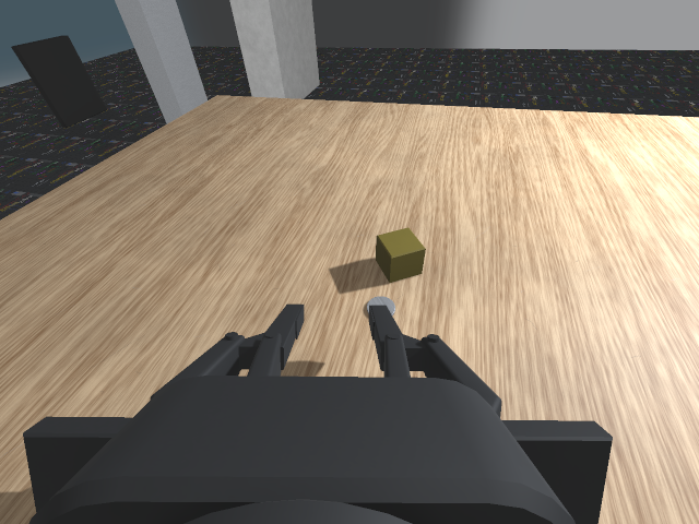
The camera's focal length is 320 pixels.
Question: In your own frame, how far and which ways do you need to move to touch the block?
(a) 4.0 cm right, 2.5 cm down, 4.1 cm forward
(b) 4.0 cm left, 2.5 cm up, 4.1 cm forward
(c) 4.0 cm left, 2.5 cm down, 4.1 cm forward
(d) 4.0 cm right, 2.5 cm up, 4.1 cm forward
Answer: (d) 4.0 cm right, 2.5 cm up, 4.1 cm forward

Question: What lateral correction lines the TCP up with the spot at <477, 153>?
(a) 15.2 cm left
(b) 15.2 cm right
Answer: (b) 15.2 cm right

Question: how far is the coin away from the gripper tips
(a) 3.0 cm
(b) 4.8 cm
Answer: (b) 4.8 cm

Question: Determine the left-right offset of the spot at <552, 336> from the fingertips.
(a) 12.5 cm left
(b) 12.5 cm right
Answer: (b) 12.5 cm right

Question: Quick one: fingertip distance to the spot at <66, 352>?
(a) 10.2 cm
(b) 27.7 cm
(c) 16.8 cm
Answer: (c) 16.8 cm

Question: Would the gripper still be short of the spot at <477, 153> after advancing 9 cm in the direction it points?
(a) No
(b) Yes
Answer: (b) Yes

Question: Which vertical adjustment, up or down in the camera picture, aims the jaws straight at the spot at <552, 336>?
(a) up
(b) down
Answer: (b) down

